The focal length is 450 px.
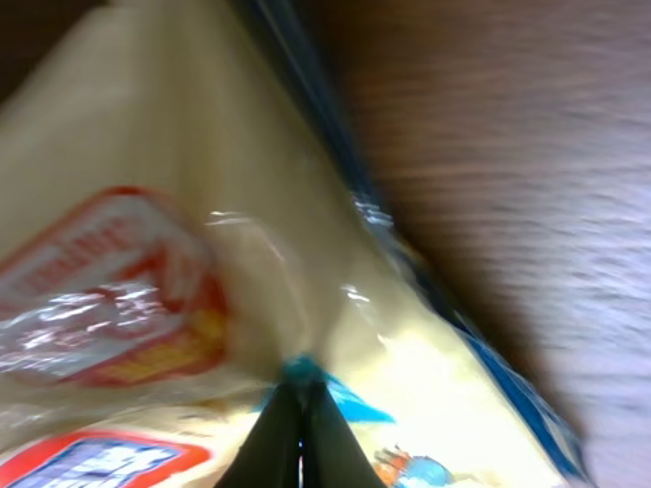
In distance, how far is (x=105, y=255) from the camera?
8.4cm

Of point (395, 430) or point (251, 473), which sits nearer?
point (251, 473)

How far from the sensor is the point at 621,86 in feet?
0.206

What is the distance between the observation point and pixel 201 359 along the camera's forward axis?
0.306ft

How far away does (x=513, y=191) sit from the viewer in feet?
0.242

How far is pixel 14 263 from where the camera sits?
0.277 ft

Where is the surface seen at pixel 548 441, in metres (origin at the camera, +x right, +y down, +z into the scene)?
(0.049, 0.044, 0.102)

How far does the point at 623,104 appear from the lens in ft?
0.210

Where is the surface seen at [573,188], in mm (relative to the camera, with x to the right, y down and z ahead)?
(38, -9, 72)

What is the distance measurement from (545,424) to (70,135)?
111 mm

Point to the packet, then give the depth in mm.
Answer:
[138, 271], 86 mm

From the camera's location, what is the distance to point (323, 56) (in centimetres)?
6.6

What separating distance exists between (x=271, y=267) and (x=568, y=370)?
64mm

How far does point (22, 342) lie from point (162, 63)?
67 millimetres

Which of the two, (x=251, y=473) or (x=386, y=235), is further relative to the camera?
(x=386, y=235)

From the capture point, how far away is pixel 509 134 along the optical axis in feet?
0.226

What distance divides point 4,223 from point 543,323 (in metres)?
0.104

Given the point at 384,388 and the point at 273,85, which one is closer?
the point at 273,85
